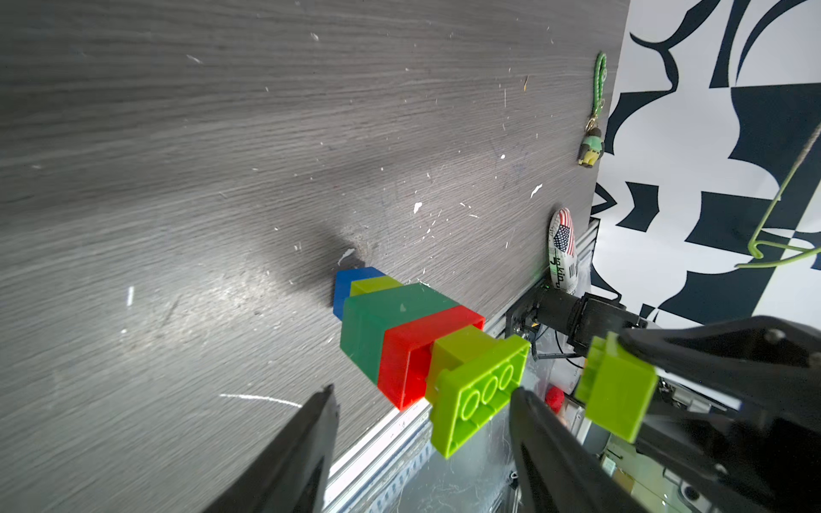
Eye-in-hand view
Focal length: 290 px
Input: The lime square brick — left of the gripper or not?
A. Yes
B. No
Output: B
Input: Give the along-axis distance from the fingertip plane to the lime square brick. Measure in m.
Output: 0.019 m.
